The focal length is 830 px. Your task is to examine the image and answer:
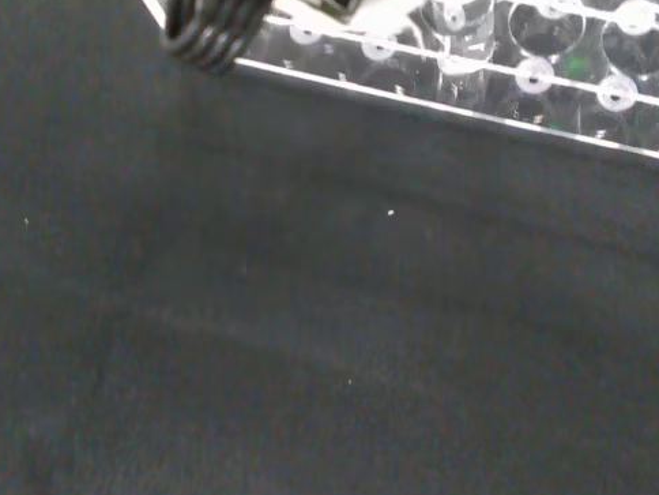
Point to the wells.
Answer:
(579, 27)

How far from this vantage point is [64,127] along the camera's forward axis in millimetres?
267

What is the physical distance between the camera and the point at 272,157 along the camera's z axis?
0.26m

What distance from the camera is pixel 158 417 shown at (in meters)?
0.24

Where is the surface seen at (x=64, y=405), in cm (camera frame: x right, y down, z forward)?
(-7.7, 4.6, 24.4)

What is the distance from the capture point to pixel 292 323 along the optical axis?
0.796 feet

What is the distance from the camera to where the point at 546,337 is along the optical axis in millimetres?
234

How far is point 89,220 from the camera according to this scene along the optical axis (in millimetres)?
258

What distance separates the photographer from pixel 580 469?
0.22 meters

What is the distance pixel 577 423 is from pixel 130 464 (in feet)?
0.41

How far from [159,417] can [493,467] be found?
0.09m

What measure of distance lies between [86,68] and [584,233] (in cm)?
16.5

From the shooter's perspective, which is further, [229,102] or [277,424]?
[229,102]

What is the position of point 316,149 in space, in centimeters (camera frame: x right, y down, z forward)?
(-0.4, -3.0, 25.6)

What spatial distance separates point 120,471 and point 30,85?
0.13m

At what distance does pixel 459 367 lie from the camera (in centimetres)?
23.4
